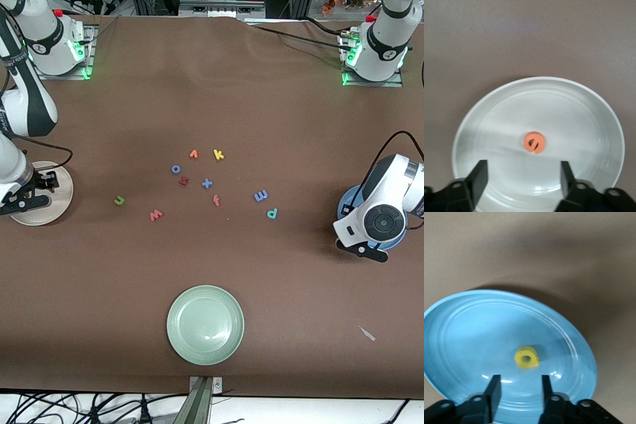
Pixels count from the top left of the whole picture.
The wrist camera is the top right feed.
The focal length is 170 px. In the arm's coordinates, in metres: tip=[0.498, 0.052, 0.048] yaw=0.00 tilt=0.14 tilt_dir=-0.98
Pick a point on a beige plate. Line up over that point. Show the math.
Beige plate: pixel (579, 115)
Where the gripper would land: (524, 146)
Error right in the picture ≈ 0.067 m
Error up in the picture ≈ 0.039 m
Picture right, in the arm's axes = (cos(yaw), sin(yaw)) = (cos(0.00), sin(0.00)) = (1.000, 0.000)
Picture up, in the arm's axes = (-sin(yaw), cos(yaw)) = (0.000, 1.000)
Move = error right × picture right + error up × picture up = 0.067 × (1.000, 0.000) + 0.039 × (0.000, 1.000) = (0.067, 0.039) m
Goal = tip + move = (0.498, 0.052) + (0.067, 0.039) = (0.565, 0.091) m
Length of the move = √(0.067² + 0.039²) = 0.078 m
Lined up to begin with (within 0.02 m)? 0.078 ≥ 0.02, so no
